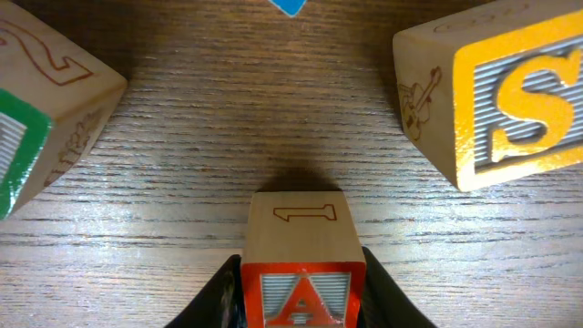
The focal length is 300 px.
For this image, determine the depth of the spot at pixel [394, 216].
A. 24 millimetres
B. 11 millimetres
C. 49 millimetres
D. 103 millimetres
Answer: D
Would the spot at pixel [279, 249] be more than 30 millimetres from the camera in this shot?
A. Yes
B. No
Answer: A
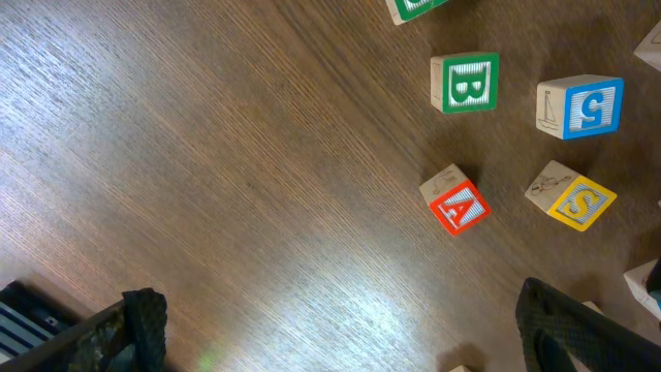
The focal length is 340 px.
For this image, determine the depth of the spot at pixel [244, 323].
A. 217 millimetres
B. 303 millimetres
Answer: B
Would the spot at pixel [102, 54] be more than 400 millimetres from the camera in this shot?
A. No
B. Yes
Answer: A
